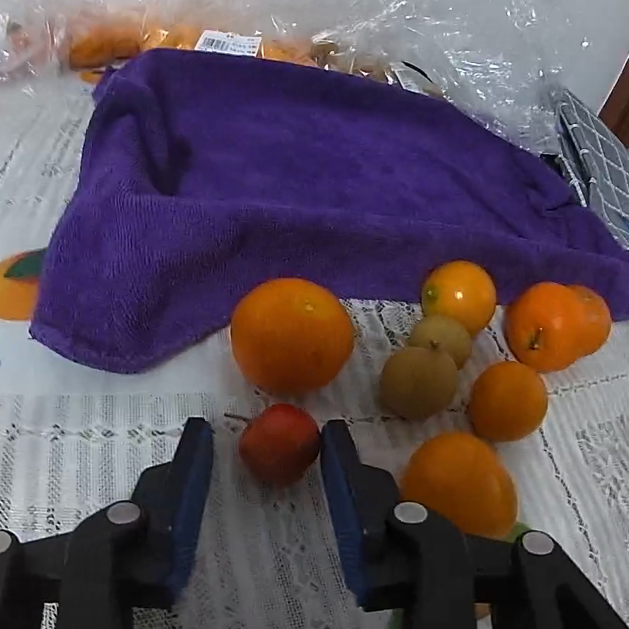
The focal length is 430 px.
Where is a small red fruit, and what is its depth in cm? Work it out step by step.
Pixel: (278, 444)
Opposite edges: (250, 469), (311, 418)
Apparent size = √((311 - 250)² + (469 - 418)²) = 80 px
Physical size ≈ 2.2 cm
Distance from the camera = focal length · physical size / apparent size = 430 · 2.2 / 80 = 11.8 cm
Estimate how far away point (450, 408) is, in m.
0.158
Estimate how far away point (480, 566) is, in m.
0.062
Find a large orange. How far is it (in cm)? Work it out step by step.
Pixel: (290, 331)
Opposite edges: (236, 363), (344, 309)
Apparent size = √((344 - 236)² + (363 - 309)²) = 121 px
Physical size ≈ 3.9 cm
Distance from the camera = focal length · physical size / apparent size = 430 · 3.9 / 121 = 13.9 cm
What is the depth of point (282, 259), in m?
0.160
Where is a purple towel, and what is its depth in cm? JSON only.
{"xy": [227, 173], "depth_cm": 22.1}
